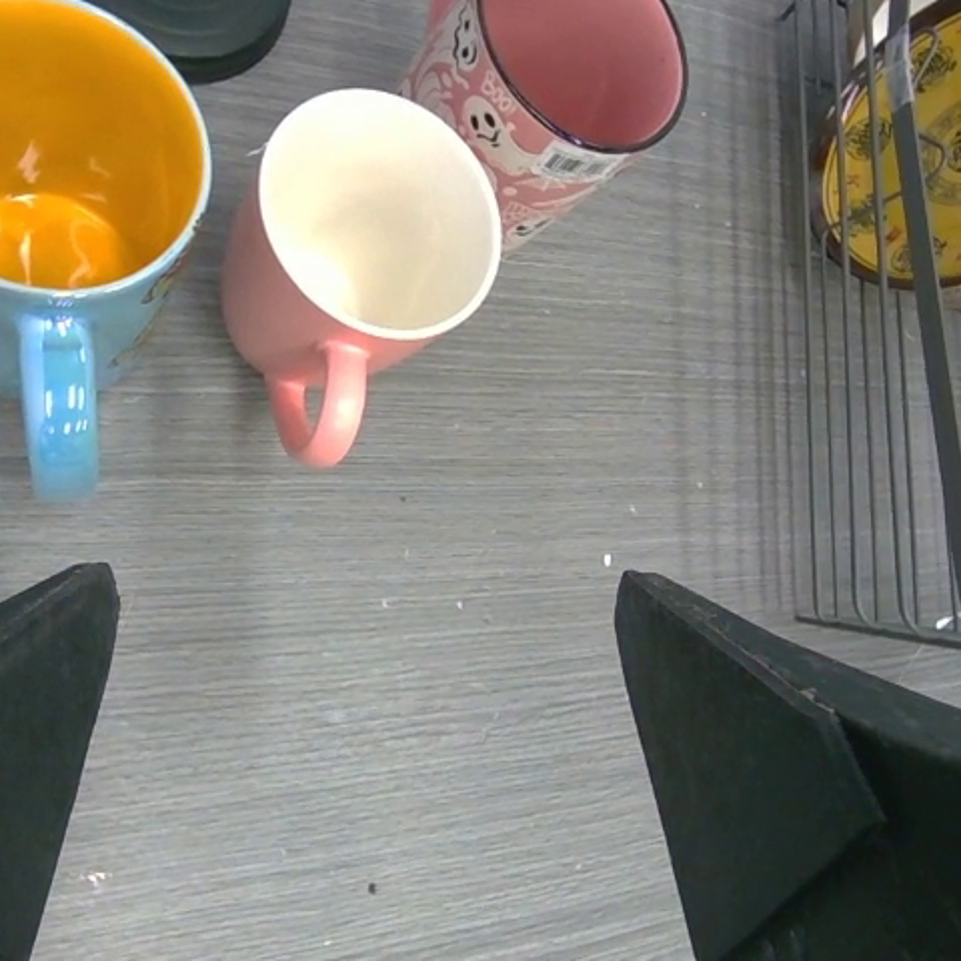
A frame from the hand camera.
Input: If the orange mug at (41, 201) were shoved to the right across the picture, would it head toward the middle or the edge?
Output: the middle
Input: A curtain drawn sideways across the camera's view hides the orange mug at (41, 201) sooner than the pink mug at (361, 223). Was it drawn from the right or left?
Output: left
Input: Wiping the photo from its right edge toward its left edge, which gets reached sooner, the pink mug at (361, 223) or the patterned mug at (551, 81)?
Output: the patterned mug
